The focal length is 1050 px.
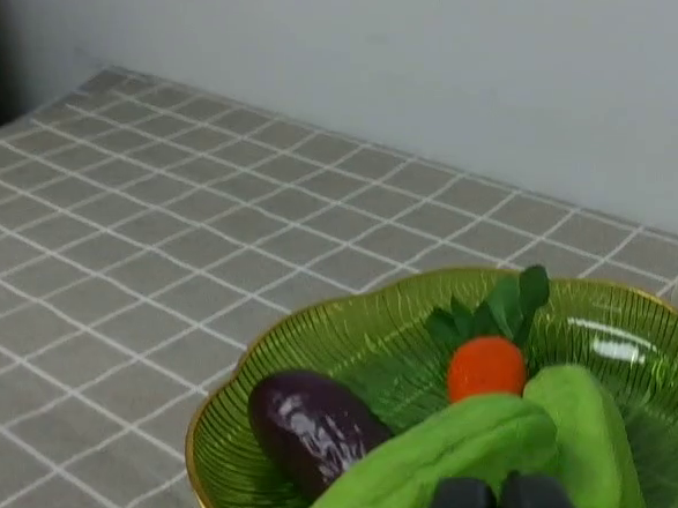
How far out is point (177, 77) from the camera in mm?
989

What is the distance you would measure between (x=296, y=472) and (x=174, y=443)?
0.298 ft

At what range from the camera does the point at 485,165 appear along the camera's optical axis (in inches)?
29.67

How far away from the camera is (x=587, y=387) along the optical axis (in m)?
0.45

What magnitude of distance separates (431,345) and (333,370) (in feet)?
0.18

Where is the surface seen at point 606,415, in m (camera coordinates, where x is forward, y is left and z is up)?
(0.429, -0.112, -0.068)

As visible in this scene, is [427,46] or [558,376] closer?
[558,376]

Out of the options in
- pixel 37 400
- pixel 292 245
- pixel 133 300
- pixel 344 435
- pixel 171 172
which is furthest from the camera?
pixel 171 172

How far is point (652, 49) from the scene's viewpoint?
2.012ft

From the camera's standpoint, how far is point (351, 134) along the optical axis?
84.5 centimetres

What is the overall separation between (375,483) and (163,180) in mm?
497

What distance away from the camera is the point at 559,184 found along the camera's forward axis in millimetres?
709

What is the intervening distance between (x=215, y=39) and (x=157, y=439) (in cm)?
48.3

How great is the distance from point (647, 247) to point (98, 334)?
337 mm

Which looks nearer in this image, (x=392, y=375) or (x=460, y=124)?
(x=392, y=375)

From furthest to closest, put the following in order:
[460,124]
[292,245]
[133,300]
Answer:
1. [460,124]
2. [292,245]
3. [133,300]

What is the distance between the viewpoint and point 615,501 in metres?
0.38

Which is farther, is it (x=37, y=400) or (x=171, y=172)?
(x=171, y=172)

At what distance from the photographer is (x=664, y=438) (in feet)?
1.55

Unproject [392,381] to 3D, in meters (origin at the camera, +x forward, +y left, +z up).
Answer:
(0.541, -0.027, -0.066)

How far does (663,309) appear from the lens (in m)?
0.51

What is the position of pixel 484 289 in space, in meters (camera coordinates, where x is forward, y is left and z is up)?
(0.554, -0.077, -0.019)

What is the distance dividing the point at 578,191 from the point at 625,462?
324 mm
